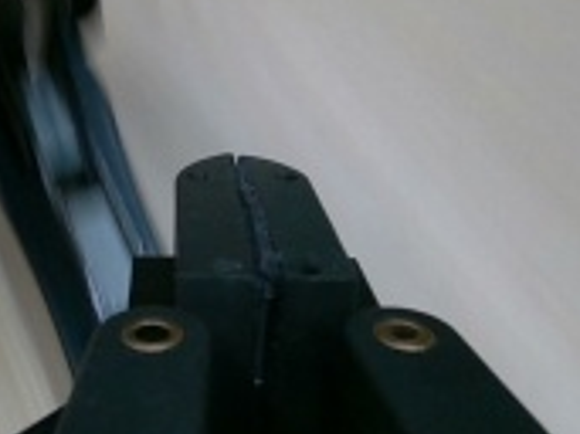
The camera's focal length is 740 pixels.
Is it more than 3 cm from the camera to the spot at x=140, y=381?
Yes
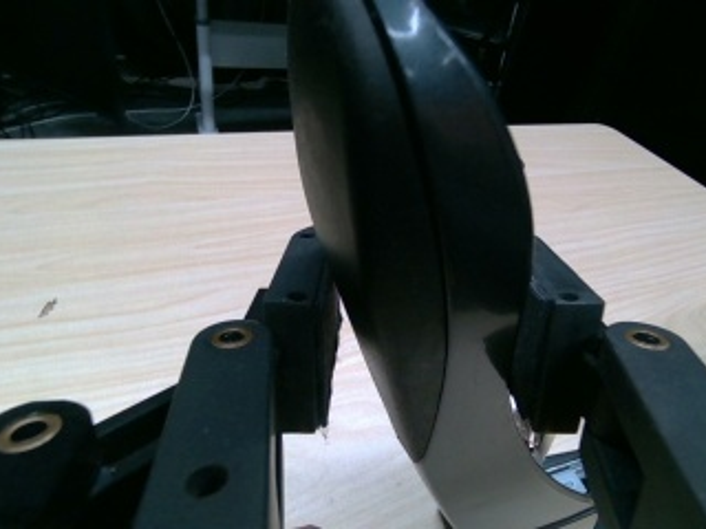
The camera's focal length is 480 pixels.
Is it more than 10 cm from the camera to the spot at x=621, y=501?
No
